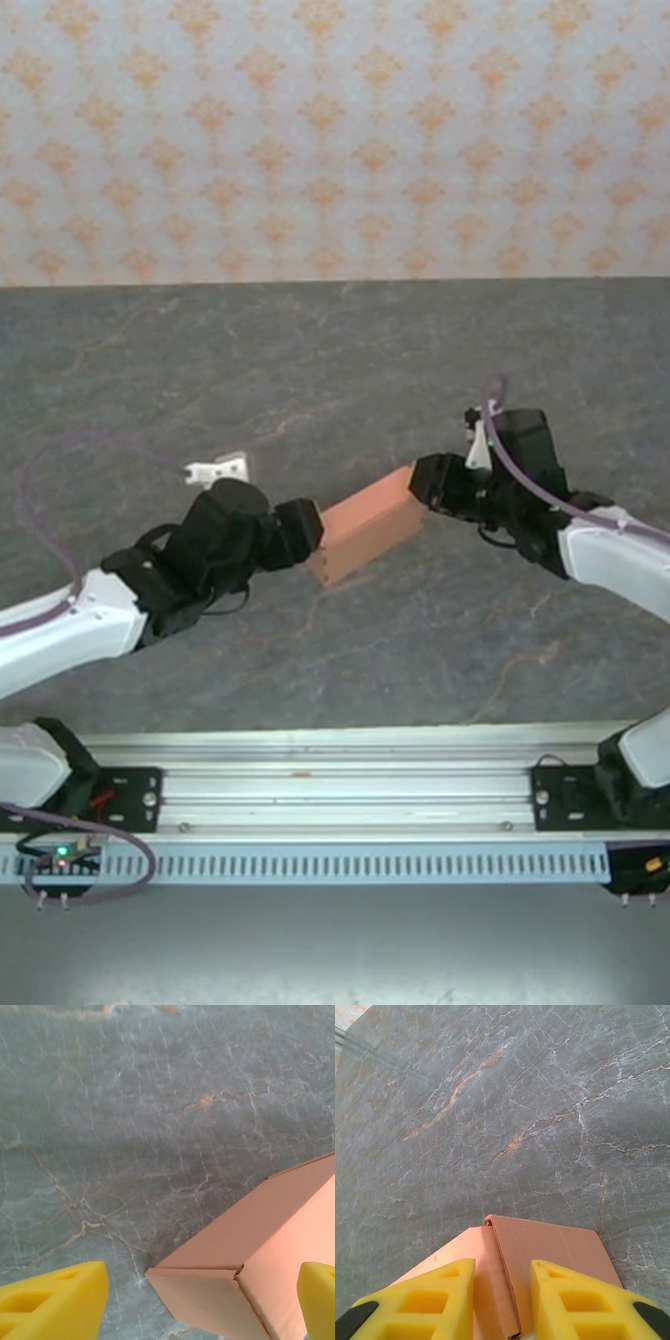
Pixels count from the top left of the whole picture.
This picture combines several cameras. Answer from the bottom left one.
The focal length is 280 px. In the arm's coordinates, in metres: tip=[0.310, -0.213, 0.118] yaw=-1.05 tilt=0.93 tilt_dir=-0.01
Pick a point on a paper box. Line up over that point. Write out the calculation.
Paper box: at (293, 1221)
Spot straight below the gripper: (113, 1269)
Offset right in the image ≈ 0.057 m
Offset up in the image ≈ 0.023 m
Image right, in the arm's axes = (cos(yaw), sin(yaw)) = (cos(-1.05), sin(-1.05)) = (0.498, -0.867)
Image up, in the arm's axes = (-sin(yaw), cos(yaw)) = (0.867, 0.498)
Move = offset right × image right + offset up × image up = 0.057 × (0.498, -0.867) + 0.023 × (0.867, 0.498) = (0.048, -0.038) m
Target = tip + move = (0.310, -0.213) + (0.048, -0.038) = (0.358, -0.251) m
Length of the move = √(0.048² + (-0.038)²) = 0.061 m
Lined up before the move (within 0.02 m)? 0.061 ≥ 0.02, so no
